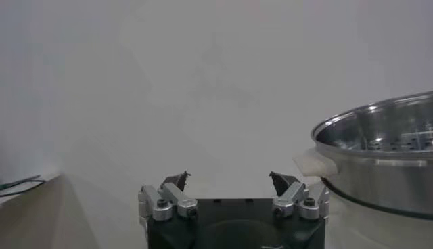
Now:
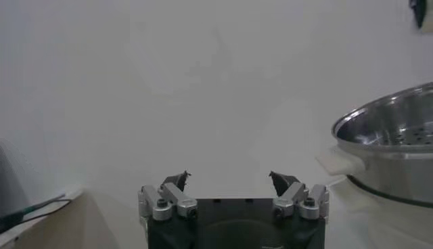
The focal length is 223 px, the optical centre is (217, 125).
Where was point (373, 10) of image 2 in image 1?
[366, 21]
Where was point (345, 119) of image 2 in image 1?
[326, 123]
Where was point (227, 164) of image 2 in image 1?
[209, 158]
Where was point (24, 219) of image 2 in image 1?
out of view
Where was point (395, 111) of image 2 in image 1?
[373, 121]
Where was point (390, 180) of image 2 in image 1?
[360, 185]
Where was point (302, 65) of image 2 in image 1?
[292, 67]
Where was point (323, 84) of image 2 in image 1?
[310, 88]
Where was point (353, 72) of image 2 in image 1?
[341, 79]
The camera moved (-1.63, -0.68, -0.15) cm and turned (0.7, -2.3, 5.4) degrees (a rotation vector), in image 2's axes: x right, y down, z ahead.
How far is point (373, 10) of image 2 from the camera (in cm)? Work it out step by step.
Same point in image 1: (366, 21)
Lens distortion: small
Corrected for the turn = (366, 21) rotated by (-0.7, 2.3, -5.4) degrees = (368, 7)
Parallax in x = 368 - 373 = -5 px, too small to triangulate
Depth: about 57.1 cm
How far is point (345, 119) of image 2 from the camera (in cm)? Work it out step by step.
Same point in image 1: (326, 123)
Lens distortion: small
Corrected for the turn = (326, 123) rotated by (-0.7, 2.3, -5.4) degrees = (337, 115)
Parallax in x = 337 - 345 = -8 px, too small to triangulate
Depth: about 41.3 cm
